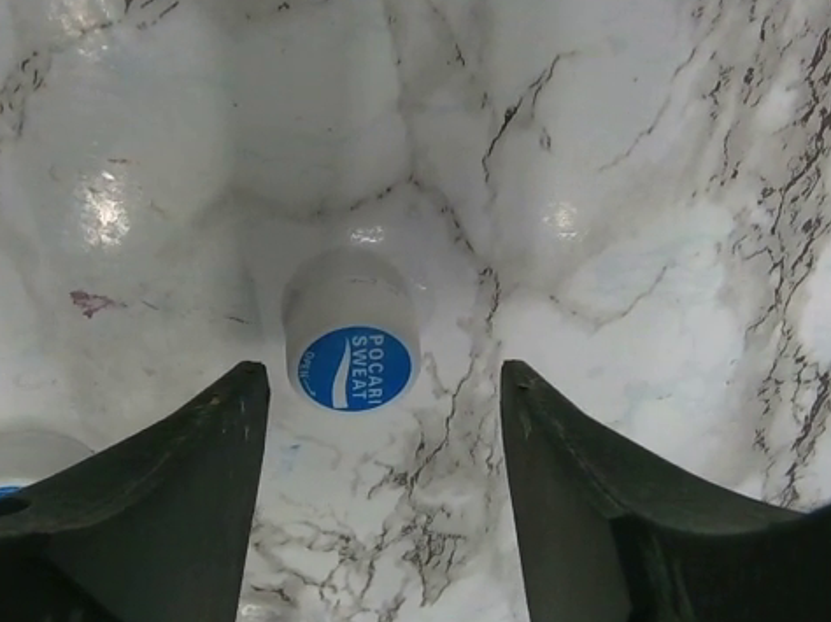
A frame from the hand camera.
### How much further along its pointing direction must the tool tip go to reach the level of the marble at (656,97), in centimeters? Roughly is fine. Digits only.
4

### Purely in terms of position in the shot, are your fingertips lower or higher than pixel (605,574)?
higher

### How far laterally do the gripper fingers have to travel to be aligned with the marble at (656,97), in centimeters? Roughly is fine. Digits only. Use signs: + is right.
+6

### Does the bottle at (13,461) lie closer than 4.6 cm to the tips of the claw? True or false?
false

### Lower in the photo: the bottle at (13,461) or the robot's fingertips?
the bottle at (13,461)

